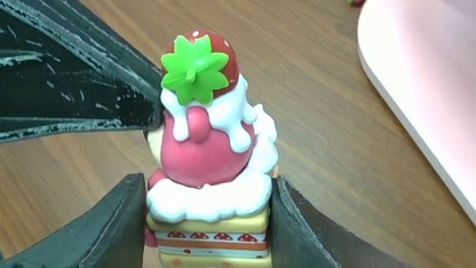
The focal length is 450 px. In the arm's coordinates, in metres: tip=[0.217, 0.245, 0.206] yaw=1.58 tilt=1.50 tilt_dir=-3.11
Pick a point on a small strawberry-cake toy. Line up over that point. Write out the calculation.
Small strawberry-cake toy: pixel (208, 158)
Going straight down, the gripper lands at: (207, 184)
Error right in the picture ≈ 0.008 m
Error up in the picture ≈ -0.007 m (measured parallel to the ground, though from here the point appears above the landing spot)
Picture right, in the arm's axes = (cos(yaw), sin(yaw)) = (cos(1.58), sin(1.58)) = (-0.009, 1.000)
Picture up, in the arm's axes = (-sin(yaw), cos(yaw)) = (-1.000, -0.009)
Move = error right × picture right + error up × picture up = 0.008 × (-0.009, 1.000) + (-0.007) × (-1.000, -0.009) = (0.007, 0.008) m
Goal = tip + move = (0.217, 0.245) + (0.007, 0.008) = (0.224, 0.253) m
Length of the move = √(0.007² + 0.008²) = 0.011 m
Lined up to begin with (within 0.02 m)? 0.011 < 0.02, so yes
